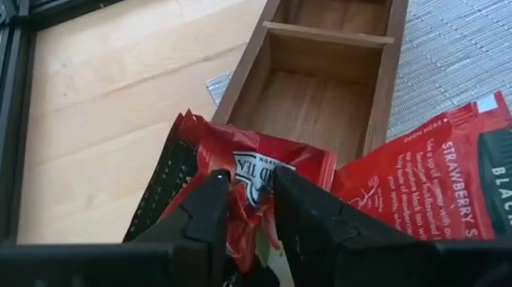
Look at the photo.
| Euclidean distance to the red tea sachet at 243,151 from fingertips | 11 mm |
